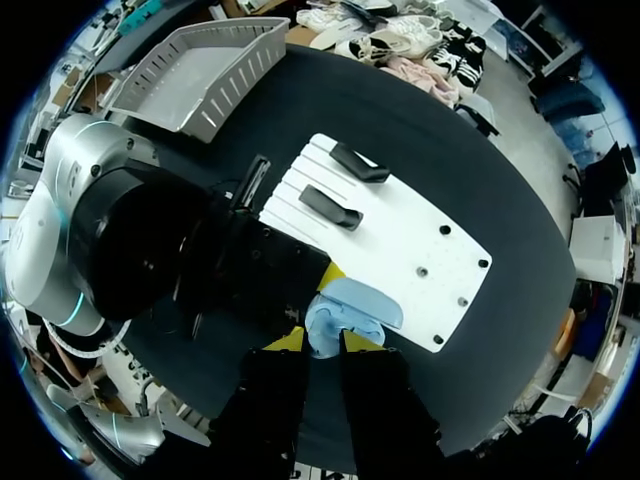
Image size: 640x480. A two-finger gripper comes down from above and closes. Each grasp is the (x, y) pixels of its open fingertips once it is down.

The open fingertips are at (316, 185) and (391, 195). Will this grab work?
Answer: No

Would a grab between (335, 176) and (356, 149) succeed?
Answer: Yes

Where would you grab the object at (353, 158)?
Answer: [[347, 182], [366, 155]]

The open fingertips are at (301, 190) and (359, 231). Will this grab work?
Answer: Yes

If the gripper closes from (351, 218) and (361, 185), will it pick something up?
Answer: No

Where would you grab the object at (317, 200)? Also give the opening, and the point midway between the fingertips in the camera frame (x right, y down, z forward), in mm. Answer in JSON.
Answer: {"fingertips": [[319, 226], [340, 194]], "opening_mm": 43, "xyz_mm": [6, -45, 231]}

